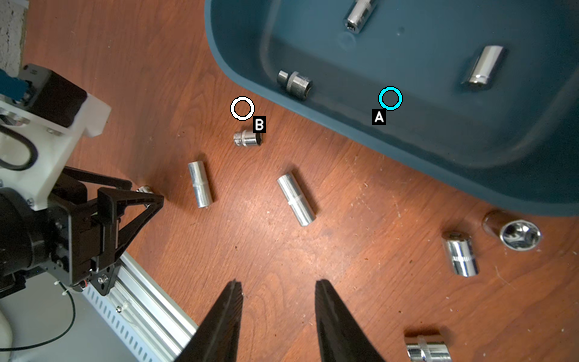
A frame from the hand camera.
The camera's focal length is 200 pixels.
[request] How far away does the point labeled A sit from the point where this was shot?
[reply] 15.9cm
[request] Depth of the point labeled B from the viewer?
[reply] 20.8cm
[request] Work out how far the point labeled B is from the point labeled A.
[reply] 13.5cm
